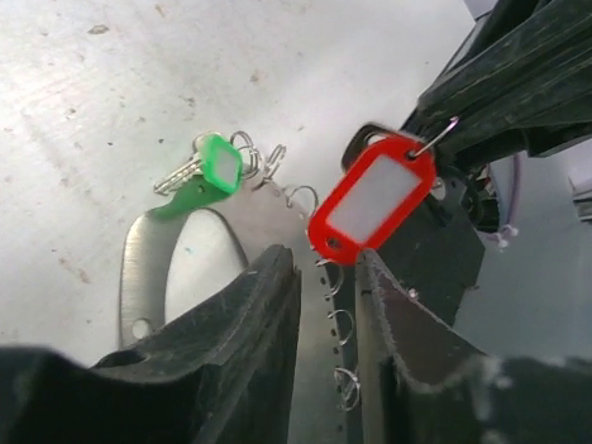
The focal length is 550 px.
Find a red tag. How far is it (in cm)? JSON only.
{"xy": [383, 186], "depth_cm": 15.5}
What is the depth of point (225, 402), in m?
0.057
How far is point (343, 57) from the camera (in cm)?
41.2
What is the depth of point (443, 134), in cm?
14.5
